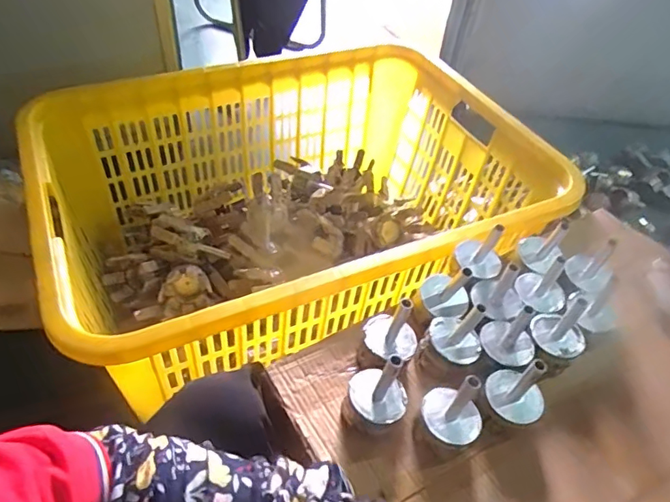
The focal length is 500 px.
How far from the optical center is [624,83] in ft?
5.47

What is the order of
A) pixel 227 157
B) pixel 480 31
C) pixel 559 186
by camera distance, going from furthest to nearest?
pixel 480 31 > pixel 227 157 > pixel 559 186

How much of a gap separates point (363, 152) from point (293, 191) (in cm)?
22.8

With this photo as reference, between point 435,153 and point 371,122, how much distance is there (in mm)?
174

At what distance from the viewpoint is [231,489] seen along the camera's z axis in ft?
0.94

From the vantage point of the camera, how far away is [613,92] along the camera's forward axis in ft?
5.51

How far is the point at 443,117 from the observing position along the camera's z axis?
104.7 cm

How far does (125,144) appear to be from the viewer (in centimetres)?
93.4

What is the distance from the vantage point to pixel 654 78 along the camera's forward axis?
5.447 feet

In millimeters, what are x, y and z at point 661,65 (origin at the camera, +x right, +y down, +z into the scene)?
(1028, -587, 1638)

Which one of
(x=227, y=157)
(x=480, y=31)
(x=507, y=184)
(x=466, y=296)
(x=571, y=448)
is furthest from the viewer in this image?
(x=480, y=31)

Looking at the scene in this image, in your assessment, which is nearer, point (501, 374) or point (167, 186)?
point (501, 374)

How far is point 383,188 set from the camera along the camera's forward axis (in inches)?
50.69

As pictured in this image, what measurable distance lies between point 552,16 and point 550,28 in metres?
0.03

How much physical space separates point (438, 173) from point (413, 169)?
0.08m

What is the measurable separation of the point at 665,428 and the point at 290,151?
858 mm

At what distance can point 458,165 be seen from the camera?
3.536 feet

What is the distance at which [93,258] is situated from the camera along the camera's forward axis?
91.8cm

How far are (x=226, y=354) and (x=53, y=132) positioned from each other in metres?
0.52

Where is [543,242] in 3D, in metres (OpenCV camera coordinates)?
(0.279, -0.011, 0.687)

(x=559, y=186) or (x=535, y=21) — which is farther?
(x=535, y=21)

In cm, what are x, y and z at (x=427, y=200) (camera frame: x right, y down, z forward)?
(21.2, -11.6, 116.5)

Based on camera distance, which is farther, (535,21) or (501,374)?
(535,21)
